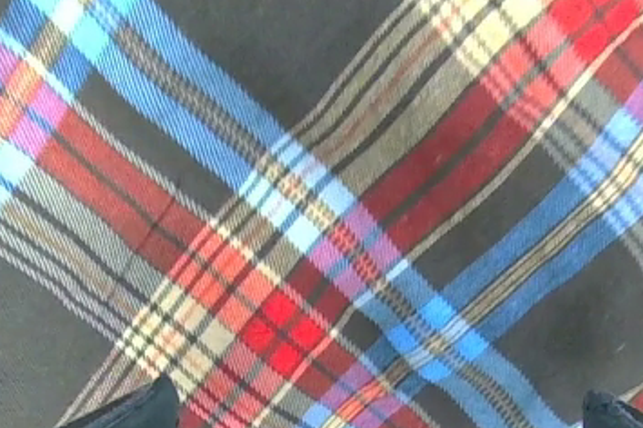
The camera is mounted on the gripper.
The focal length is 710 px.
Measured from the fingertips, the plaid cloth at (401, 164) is 6.5 cm away.
